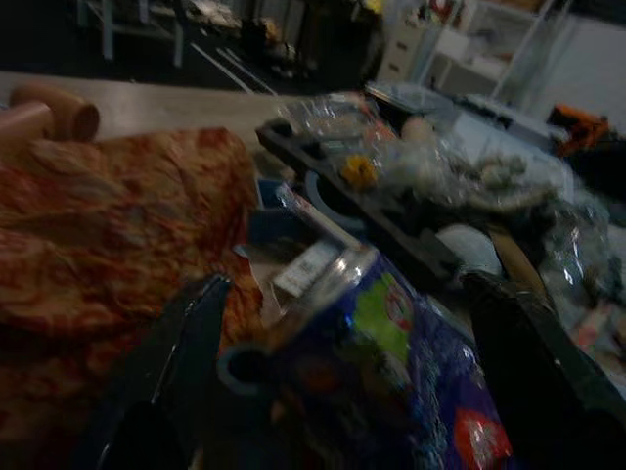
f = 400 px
What's the distance from my viewpoint to point <314, 197>? Measure in centimetres. Round it.
28

Report the depth value at point <313, 176>. Measure in centimetres. Round it.
31

Tell me the distance between the camera and point <68, 334>. Measure in centimetres. Round it.
14

Point <184, 157> or point <369, 359>, which one's closer?
point <369, 359>

Work out how far point <110, 146> is from the camera's viewpoint. Measure in centimetres. Round it.
19

How far away does point <251, 344> sit from the point where this was shot? Measure in centimetres. Round it.
17

Please compute the straight-line distance between point <313, 176> and point <184, 157>. Measure in centimetres. Round it.
12

